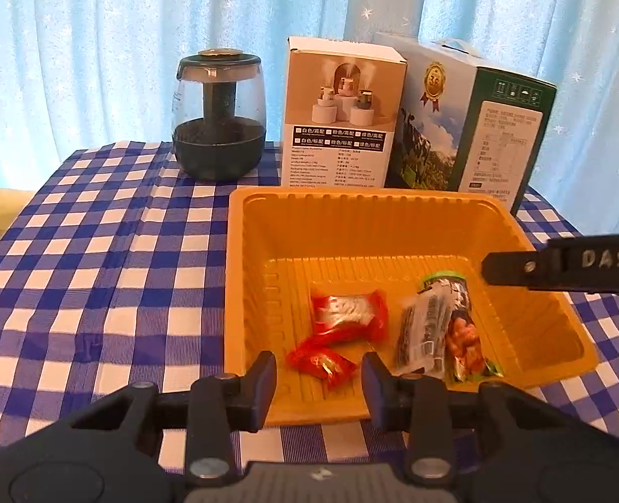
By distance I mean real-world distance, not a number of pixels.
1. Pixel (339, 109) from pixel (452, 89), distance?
Best guess: 13.1 cm.
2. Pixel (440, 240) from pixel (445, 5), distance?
Best guess: 51.9 cm.
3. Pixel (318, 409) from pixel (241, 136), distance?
Best guess: 37.4 cm.
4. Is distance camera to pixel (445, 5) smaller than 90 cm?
Yes
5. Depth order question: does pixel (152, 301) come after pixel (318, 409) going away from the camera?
Yes
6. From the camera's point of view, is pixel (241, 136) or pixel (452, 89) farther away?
I think pixel (241, 136).
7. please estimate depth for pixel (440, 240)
Approximately 37.8 cm.
